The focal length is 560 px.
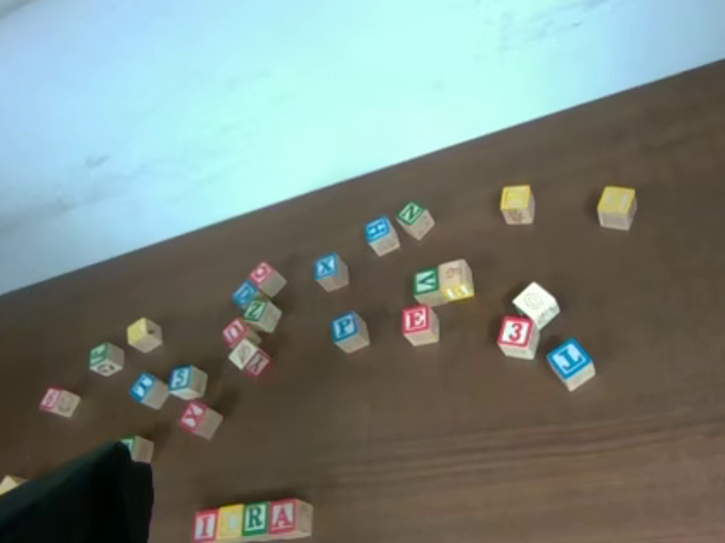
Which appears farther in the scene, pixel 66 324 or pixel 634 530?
pixel 66 324

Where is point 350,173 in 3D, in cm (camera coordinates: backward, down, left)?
(-79.1, -13.7, 1.5)

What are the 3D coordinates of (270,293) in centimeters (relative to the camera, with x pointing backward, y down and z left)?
(-73.5, 2.8, 11.6)

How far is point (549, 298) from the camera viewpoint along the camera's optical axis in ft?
1.74

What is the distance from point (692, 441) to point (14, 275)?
3.396 ft

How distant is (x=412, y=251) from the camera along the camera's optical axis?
2.224 ft

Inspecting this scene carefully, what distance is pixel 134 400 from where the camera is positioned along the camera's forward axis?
29.93 inches

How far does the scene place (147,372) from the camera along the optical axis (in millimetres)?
776

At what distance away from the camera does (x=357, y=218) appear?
75.0 cm

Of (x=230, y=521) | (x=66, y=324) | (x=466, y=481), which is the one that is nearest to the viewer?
(x=466, y=481)

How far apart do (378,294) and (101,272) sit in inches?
20.52

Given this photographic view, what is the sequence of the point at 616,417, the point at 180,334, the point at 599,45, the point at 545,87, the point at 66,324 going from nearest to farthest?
1. the point at 616,417
2. the point at 599,45
3. the point at 545,87
4. the point at 180,334
5. the point at 66,324

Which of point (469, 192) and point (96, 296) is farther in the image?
point (96, 296)

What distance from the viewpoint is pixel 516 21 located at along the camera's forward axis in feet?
1.94

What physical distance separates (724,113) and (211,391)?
0.68 metres

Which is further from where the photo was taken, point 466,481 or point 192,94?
point 192,94

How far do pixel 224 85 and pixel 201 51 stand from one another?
0.05 m

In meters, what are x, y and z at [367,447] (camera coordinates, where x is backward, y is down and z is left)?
(-0.574, 0.179, -0.007)

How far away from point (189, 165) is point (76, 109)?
143 millimetres

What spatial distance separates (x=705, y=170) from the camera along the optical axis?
1.834 feet

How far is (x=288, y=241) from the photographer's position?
2.582ft

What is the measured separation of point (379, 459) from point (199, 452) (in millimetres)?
232

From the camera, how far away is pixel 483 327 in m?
0.58
